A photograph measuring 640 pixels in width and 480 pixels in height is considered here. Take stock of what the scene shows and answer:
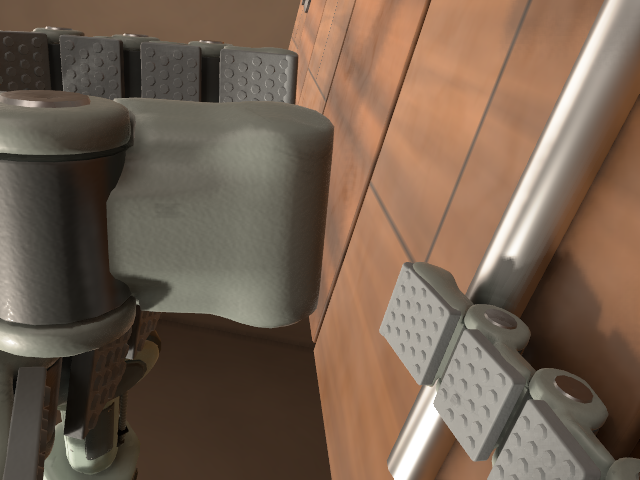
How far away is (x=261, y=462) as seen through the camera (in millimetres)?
2434

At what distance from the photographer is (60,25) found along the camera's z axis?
252.4 cm

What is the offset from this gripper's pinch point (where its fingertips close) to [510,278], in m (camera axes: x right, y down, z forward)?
(0.044, -0.004, -0.010)

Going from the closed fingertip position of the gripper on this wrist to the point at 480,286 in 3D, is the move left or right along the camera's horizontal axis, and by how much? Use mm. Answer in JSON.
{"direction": "right", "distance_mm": 39}

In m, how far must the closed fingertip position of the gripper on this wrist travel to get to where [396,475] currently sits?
0.07

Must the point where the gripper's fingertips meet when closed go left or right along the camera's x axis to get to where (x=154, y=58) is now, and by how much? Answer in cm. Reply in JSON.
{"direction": "left", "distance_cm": 5.2}

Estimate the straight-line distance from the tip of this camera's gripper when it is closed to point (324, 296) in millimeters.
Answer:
214

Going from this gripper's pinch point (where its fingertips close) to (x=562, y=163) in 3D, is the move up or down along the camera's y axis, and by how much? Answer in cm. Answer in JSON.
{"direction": "up", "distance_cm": 3.0}

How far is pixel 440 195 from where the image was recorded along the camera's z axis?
21.4 cm

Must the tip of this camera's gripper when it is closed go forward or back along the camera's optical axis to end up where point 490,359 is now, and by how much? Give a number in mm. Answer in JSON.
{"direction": "back", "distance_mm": 31}

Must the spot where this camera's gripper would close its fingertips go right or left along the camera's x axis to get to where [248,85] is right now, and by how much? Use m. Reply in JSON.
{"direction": "left", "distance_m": 0.024}

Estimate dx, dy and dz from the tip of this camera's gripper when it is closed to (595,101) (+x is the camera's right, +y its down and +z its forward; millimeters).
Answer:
(56, -42, -28)

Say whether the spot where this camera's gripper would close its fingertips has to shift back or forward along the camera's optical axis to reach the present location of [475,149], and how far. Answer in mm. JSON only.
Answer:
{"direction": "forward", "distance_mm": 44}

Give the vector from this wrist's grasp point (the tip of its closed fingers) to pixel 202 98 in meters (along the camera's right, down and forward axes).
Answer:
(-0.040, -0.058, 0.035)

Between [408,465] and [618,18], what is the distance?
0.417 ft

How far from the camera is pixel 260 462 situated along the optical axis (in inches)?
95.75

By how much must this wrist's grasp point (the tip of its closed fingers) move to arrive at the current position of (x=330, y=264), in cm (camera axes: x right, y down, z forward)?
(0.5, 0.3, 21.6)

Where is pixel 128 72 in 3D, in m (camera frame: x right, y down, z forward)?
(-0.060, -0.053, 0.180)
